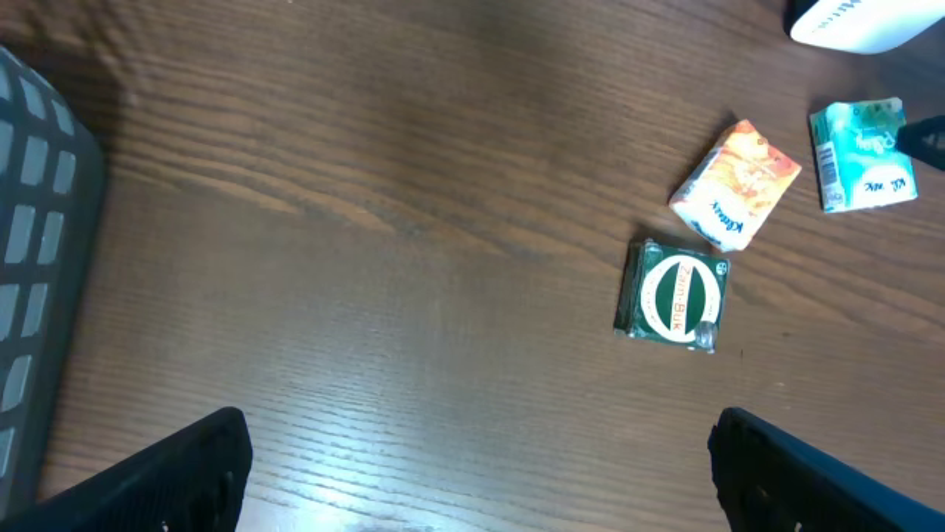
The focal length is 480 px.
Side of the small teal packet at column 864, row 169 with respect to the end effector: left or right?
Right
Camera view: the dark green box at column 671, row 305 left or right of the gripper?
Right
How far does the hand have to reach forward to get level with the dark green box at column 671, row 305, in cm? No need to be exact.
20 cm
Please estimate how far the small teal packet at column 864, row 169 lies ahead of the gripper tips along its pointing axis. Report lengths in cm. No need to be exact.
25 cm
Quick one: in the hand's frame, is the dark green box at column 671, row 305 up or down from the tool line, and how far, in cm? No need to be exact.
Down by 9 cm
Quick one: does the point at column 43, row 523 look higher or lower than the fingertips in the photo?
Lower
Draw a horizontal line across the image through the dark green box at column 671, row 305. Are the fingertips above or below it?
Below
